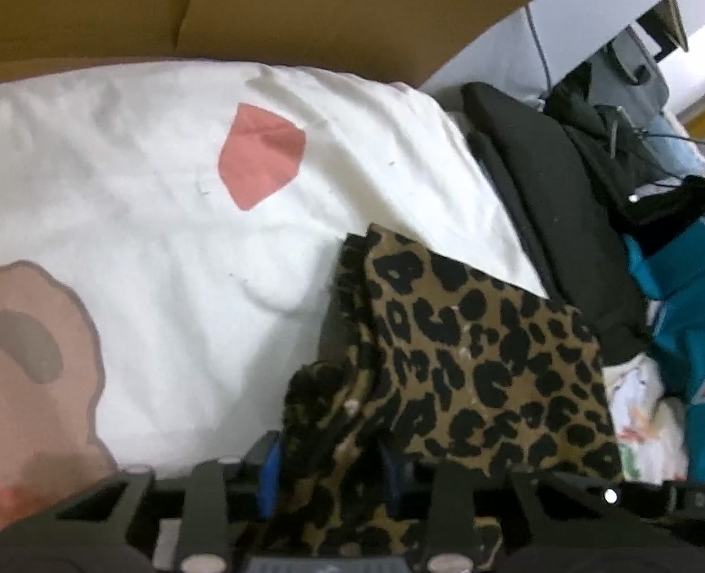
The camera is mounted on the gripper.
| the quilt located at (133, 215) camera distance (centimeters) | 17.2 |
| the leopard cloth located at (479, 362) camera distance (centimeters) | 22.2 |
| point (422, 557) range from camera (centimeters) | 5.8 |
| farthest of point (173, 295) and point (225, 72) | point (225, 72) |
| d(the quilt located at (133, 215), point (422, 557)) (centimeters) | 17.6 |
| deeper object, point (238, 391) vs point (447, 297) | point (447, 297) |
